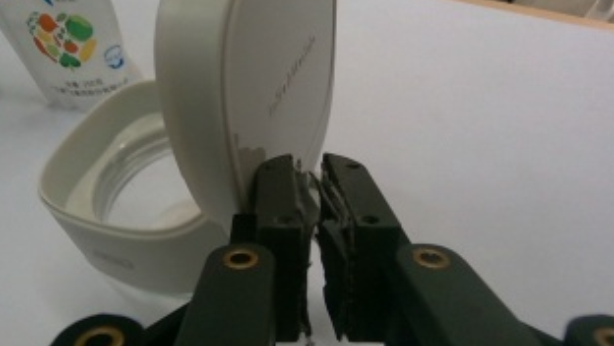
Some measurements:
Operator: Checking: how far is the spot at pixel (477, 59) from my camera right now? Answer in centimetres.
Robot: 33.7 centimetres
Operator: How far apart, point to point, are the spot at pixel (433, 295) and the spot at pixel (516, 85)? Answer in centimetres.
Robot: 29.3 centimetres
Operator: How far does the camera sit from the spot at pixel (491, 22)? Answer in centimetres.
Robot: 37.0 centimetres
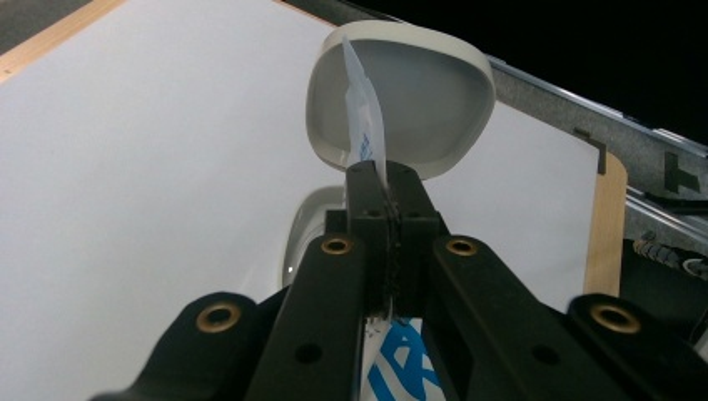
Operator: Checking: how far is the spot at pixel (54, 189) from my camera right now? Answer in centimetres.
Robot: 26.3 centimetres
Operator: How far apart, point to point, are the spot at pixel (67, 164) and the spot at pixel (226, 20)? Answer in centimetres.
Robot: 21.0 centimetres
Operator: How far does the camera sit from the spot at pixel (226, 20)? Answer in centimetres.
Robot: 37.8 centimetres
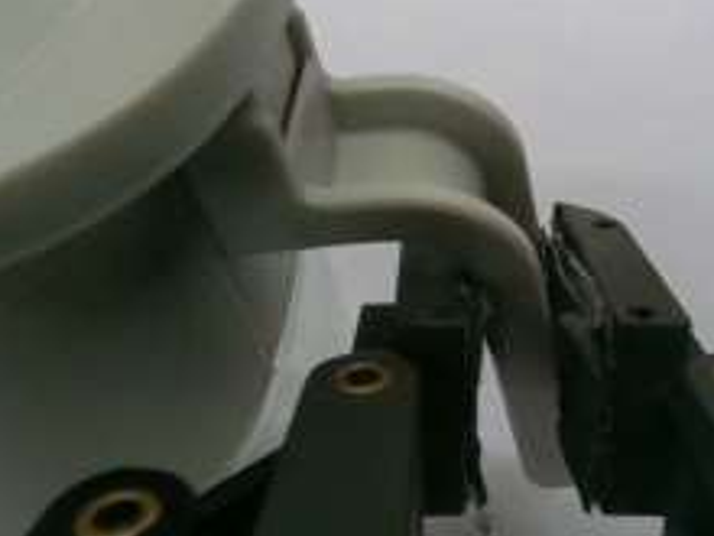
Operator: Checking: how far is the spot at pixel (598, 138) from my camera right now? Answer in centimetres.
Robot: 20.5 centimetres
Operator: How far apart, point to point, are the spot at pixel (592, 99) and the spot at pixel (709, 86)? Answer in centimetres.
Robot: 3.7 centimetres
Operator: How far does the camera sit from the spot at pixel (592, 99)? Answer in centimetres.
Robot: 21.8 centimetres
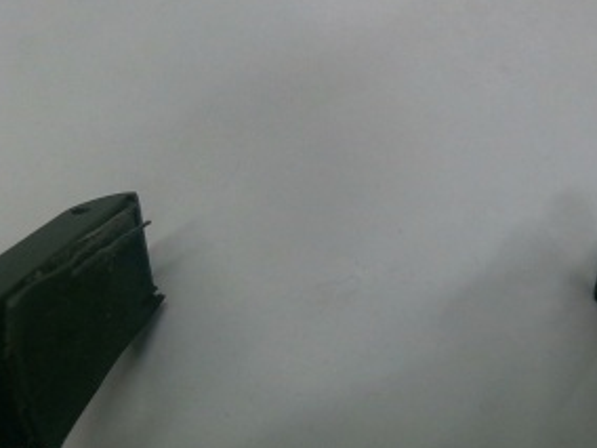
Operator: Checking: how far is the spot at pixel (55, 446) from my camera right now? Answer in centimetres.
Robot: 6.6 centimetres
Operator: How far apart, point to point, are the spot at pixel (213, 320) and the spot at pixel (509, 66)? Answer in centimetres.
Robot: 9.9 centimetres
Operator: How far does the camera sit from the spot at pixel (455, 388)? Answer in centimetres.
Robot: 8.6 centimetres
